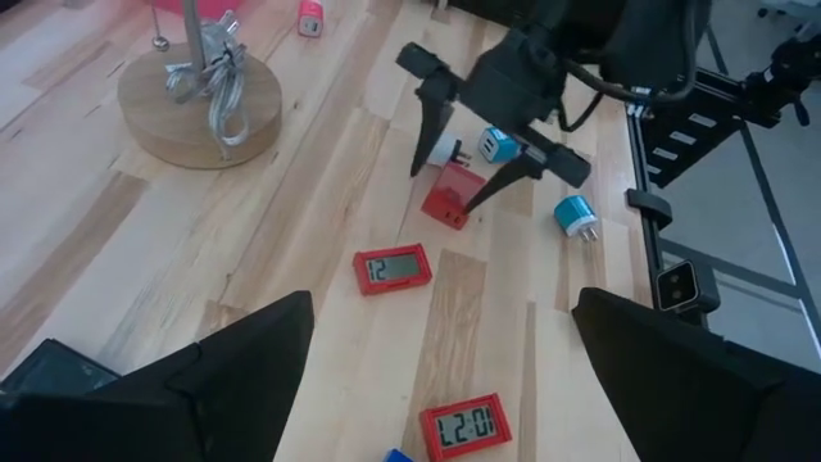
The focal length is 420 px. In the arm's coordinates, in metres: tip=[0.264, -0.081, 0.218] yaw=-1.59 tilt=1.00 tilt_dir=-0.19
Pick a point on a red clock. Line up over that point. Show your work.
Red clock: pixel (466, 427)
Where the gripper would land: (345, 450)
Offset right in the picture: about 0.088 m
Offset up in the picture: about 0.017 m
Picture right, in the arm's axes = (cos(yaw), sin(yaw)) = (cos(-1.59), sin(-1.59)) = (-0.019, -1.000)
Picture up, in the arm's axes = (-sin(yaw), cos(yaw)) = (1.000, -0.019)
Move = offset right * picture right + offset up * picture up = 0.088 * (-0.019, -1.000) + 0.017 * (1.000, -0.019) = (0.015, -0.088) m
Goal = tip + move = (0.264, -0.081) + (0.015, -0.088) = (0.279, -0.169) m
Distance to move = sqrt(0.015^2 + (-0.088)^2) = 0.089 m
Lined up already (within 0.02 m)? 0.089 >= 0.02, so no
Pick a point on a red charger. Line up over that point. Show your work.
Red charger: pixel (457, 185)
Where the gripper would land: (345, 450)
Offset right in the picture: about 0.086 m
Offset up in the picture: about 0.241 m
Picture right, in the arm's axes = (cos(yaw), sin(yaw)) = (cos(-1.59), sin(-1.59)) = (-0.019, -1.000)
Picture up, in the arm's axes = (-sin(yaw), cos(yaw)) = (1.000, -0.019)
Move = offset right * picture right + offset up * picture up = 0.086 * (-0.019, -1.000) + 0.241 * (1.000, -0.019) = (0.239, -0.091) m
Goal = tip + move = (0.264, -0.081) + (0.239, -0.091) = (0.503, -0.172) m
Distance to move = sqrt(0.239^2 + (-0.091)^2) = 0.256 m
Lined up already (within 0.02 m)? 0.256 >= 0.02, so no
